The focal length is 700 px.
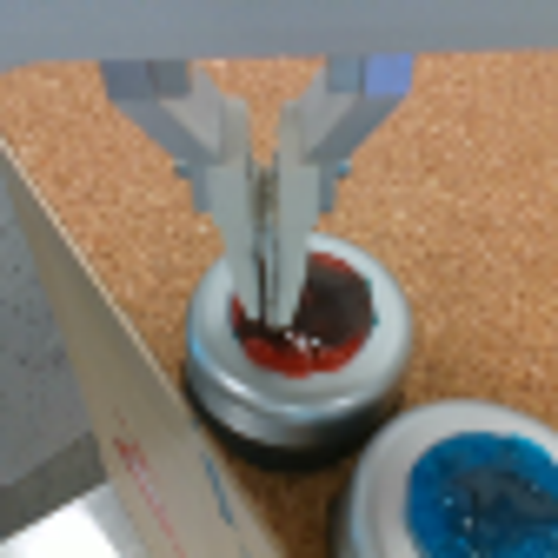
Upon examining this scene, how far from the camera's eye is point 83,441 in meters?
1.671

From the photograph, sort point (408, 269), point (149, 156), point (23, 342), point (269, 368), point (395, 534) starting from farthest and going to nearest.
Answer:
point (23, 342) > point (149, 156) > point (408, 269) > point (269, 368) > point (395, 534)

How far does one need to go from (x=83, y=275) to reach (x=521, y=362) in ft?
0.544

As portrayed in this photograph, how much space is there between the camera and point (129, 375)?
290 millimetres

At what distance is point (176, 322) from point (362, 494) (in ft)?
0.336

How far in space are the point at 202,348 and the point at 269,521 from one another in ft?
0.178

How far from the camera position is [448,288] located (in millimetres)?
260

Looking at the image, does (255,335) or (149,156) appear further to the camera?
(149,156)

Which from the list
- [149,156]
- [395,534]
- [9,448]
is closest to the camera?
[395,534]

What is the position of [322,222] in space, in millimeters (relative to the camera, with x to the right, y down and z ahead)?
(14, -23, 280)

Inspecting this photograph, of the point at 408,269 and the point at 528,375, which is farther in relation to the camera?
the point at 408,269

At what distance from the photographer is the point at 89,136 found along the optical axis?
306 mm

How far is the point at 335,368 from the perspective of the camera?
0.630 ft

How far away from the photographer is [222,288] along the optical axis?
20.6cm

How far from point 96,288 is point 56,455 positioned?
1.519 meters

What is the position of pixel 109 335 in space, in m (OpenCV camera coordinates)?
(-0.072, 0.023, 0.287)

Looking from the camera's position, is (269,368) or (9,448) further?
(9,448)

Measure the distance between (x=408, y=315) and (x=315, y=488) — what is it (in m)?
0.059

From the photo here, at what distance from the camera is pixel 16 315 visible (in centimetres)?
132.8

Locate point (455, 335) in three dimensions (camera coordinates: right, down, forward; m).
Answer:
(0.060, 0.020, 0.247)

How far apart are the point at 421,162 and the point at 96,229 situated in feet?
0.459

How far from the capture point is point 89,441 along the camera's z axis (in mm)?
1675

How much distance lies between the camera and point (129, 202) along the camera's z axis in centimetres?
28.2
